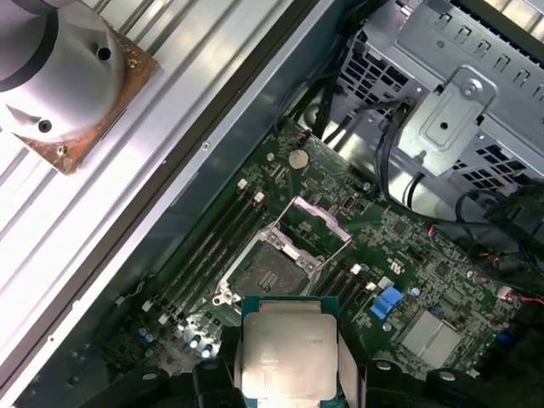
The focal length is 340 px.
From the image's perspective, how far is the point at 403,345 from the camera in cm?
32.3

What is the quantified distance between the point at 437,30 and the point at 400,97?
0.057 metres

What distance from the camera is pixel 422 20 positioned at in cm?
26.5

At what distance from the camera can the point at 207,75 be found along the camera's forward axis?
0.369m

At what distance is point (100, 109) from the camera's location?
13.55 inches

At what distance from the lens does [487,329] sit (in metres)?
0.330

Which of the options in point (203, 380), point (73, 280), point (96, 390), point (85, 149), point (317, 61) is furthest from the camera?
point (85, 149)

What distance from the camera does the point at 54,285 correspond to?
1.172ft

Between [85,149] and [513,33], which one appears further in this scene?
[85,149]

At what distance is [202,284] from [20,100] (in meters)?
0.227

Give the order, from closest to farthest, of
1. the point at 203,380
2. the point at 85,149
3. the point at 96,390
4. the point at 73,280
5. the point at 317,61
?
the point at 203,380
the point at 73,280
the point at 96,390
the point at 317,61
the point at 85,149

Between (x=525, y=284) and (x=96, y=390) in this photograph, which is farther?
(x=525, y=284)

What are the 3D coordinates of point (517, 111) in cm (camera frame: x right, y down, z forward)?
(19.3, -7.5, 26.0)

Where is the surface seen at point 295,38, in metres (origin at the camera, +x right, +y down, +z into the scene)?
(0.015, -0.098, 0.194)

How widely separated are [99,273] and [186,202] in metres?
0.090

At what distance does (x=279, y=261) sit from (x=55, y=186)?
0.838 feet

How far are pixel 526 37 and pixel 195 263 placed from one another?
34.1 cm

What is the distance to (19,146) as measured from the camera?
0.366 metres

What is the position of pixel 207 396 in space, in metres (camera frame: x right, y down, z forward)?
(-0.017, 0.053, 0.093)

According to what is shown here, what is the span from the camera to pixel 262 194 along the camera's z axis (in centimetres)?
32.1

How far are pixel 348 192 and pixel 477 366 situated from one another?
0.694ft

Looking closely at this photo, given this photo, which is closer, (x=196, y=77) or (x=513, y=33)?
(x=513, y=33)

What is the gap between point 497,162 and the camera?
0.937 feet
